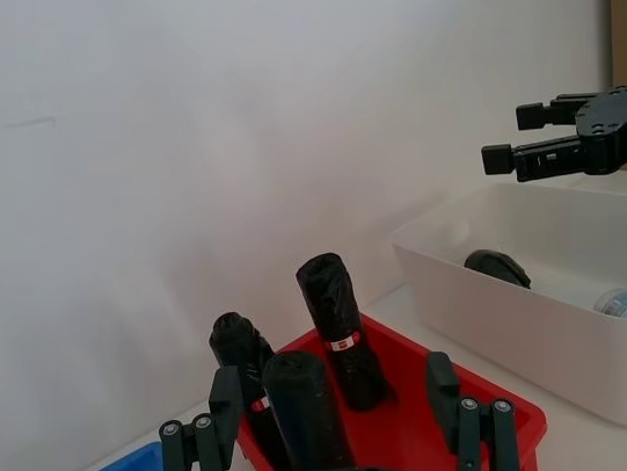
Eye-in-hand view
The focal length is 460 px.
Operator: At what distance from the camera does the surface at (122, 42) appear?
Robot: About 43.4 cm
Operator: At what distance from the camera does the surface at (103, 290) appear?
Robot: About 46.8 cm
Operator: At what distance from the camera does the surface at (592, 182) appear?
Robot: About 81.3 cm
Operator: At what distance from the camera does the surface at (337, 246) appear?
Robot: About 60.2 cm
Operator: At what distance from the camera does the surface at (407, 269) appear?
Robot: About 52.4 cm
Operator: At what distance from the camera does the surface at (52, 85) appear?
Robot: About 41.3 cm
